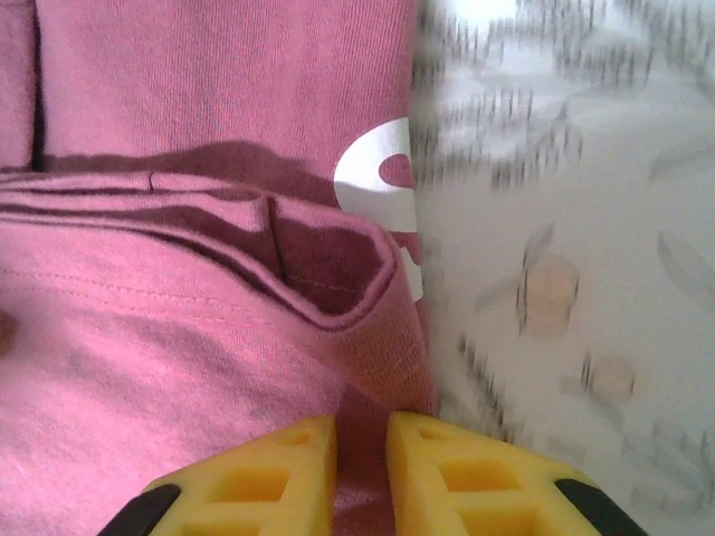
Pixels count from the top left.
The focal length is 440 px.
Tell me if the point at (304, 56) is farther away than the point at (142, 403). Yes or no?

no

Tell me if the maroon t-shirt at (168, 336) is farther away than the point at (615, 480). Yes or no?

yes

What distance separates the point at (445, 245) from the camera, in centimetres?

8.7 cm.

